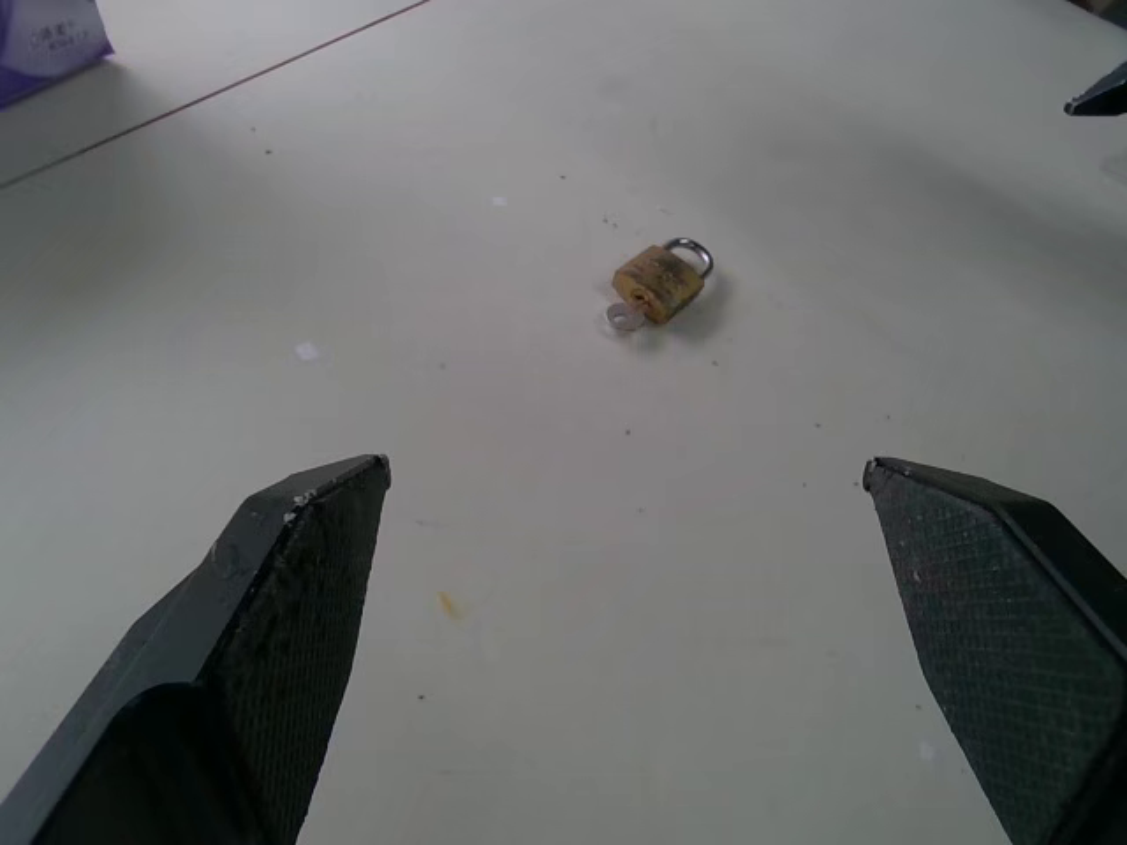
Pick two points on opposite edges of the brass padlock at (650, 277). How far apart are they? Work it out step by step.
Real span: about 2.5 cm
Edge pixels: (634, 258), (679, 310)
Span in the image = sqrt((679 - 634)^2 + (310 - 258)^2) = 69 px
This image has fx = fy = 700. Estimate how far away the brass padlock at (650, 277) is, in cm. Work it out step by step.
Distance from the camera = focal length * real span / span in the image = 700 * 2.5 / 69 = 25.4 cm
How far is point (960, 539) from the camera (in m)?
0.078
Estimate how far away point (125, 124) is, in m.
0.247
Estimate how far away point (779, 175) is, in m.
0.304
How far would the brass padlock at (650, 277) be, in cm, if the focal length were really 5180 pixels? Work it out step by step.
Distance from the camera = focal length * real span / span in the image = 5180 * 2.5 / 69 = 187.7 cm
